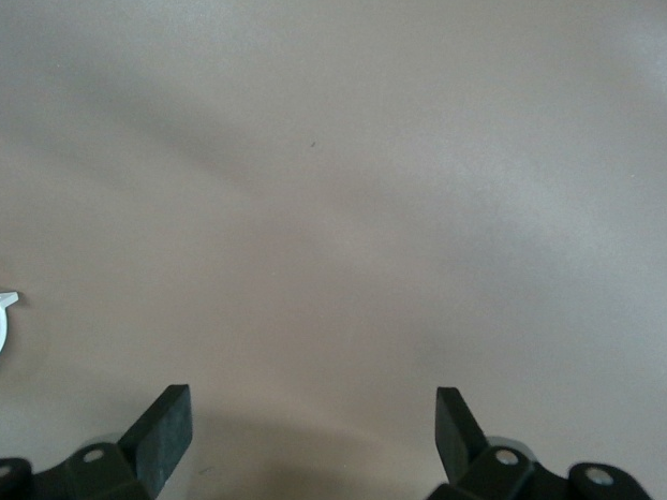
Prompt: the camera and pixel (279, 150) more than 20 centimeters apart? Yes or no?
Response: Yes

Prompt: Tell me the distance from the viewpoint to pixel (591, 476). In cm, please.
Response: Approx. 9.4 centimeters

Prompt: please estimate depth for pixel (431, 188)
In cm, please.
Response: Approx. 36.3 centimeters

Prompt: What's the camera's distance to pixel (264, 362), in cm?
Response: Approx. 41.8 centimeters

